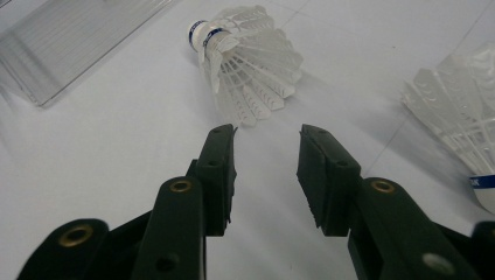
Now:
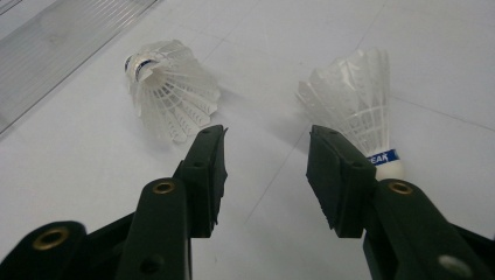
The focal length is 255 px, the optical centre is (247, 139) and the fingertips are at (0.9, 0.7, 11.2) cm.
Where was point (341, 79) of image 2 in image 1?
[488, 71]
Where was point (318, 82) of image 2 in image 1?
[450, 72]
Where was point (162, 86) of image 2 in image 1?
[230, 60]
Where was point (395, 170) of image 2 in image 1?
out of view
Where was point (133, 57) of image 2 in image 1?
[201, 24]
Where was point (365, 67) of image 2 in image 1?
out of view
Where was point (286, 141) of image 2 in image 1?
[377, 138]
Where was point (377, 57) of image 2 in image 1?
out of view
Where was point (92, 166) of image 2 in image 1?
[149, 142]
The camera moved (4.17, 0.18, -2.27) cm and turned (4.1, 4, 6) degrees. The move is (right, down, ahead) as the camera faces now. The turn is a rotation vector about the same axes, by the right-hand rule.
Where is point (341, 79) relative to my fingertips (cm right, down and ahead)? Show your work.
In image 1: (488, 71)
Lens distortion: small
With the camera's turn undone = (488, 71) rotated by (-4.1, -4, -6) degrees = (446, 72)
Parallax in x = 446 - 341 = 105 px
Pixels from centre = 446 - 247 = 199 px
Depth = (focal length * move right - pixels from centre * move ahead) / parallax = (255 * 4.17 - 199 * (-2.27)) / 105 = (1063.35 - (-451.73)) / 105 = 1515.08 / 105 = 14.4 cm
Right of the camera = (x - centre x) * depth / focal length = (341 - 247) * 14.4 / 255 = 5.3 cm
Down from the camera = (y - centre y) * depth / focal length = (79 - 139) * 14.4 / 255 = -3.4 cm
Offset = (right, down, depth) - fingertips = (5.3, -3.4, 14.4) - (0.9, 0.7, 11.2) = (4.4, -4.1, 3.2) cm
Between the fingers? no
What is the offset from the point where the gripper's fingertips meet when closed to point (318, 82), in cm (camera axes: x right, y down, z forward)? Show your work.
In image 1: (450, 72)
Lens distortion: small
With the camera's turn undone = (450, 72) rotated by (-4.1, -4, -6) degrees = (413, 75)
Parallax in x = 413 - 318 = 95 px
Pixels from centre = 413 - 247 = 166 px
Depth = (focal length * move right - pixels from centre * move ahead) / parallax = (255 * 4.17 - 166 * (-2.27)) / 95 = (1063.35 - (-376.82)) / 95 = 1440.17 / 95 = 15.2 cm
Right of the camera = (x - centre x) * depth / focal length = (318 - 247) * 15.2 / 255 = 4.2 cm
Down from the camera = (y - centre y) * depth / focal length = (82 - 139) * 15.2 / 255 = -3.4 cm
Offset = (right, down, depth) - fingertips = (4.2, -3.4, 15.2) - (0.9, 0.7, 11.2) = (3.3, -4.1, 4.0) cm
Between the fingers? no
